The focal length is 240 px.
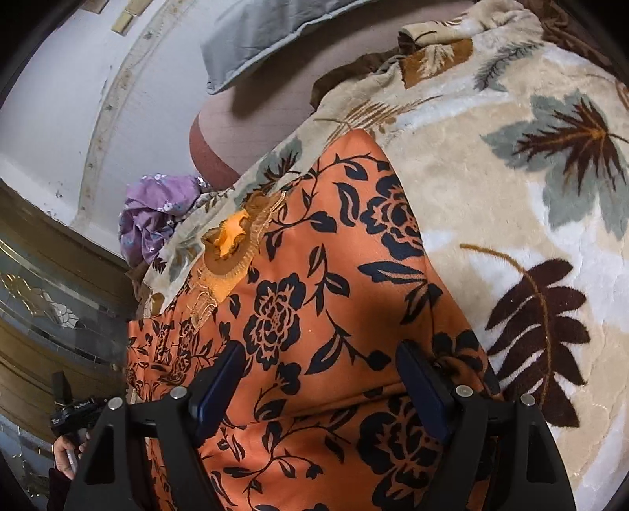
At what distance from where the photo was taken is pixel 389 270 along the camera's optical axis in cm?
12.8

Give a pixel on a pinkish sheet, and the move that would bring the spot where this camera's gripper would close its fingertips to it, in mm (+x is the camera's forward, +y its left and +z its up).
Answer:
(259, 121), offset (239, 111, 322)

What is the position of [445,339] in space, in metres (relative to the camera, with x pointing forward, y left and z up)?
(0.100, -0.059, -0.029)

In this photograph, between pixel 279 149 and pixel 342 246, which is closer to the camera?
pixel 342 246

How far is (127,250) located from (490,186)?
0.813 m

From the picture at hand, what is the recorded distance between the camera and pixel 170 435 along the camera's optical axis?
0.051 m

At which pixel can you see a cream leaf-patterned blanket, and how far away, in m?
(511, 196), 0.104 m

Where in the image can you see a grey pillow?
(267,35)

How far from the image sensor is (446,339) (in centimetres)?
9.9

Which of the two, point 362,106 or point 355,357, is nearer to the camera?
point 355,357

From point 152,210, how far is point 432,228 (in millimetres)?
625

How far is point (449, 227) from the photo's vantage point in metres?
0.130

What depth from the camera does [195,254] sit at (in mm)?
452

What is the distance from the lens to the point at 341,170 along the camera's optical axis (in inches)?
6.78

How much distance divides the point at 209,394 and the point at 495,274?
14.3cm

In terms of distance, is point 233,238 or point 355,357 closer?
point 355,357

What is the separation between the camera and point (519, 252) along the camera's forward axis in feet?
0.312

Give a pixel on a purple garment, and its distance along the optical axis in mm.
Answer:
[157,212], 503 mm

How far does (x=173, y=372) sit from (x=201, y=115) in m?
0.525

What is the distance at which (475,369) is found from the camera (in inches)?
3.33

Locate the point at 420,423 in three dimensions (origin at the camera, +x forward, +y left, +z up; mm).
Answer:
(90, -47, -67)
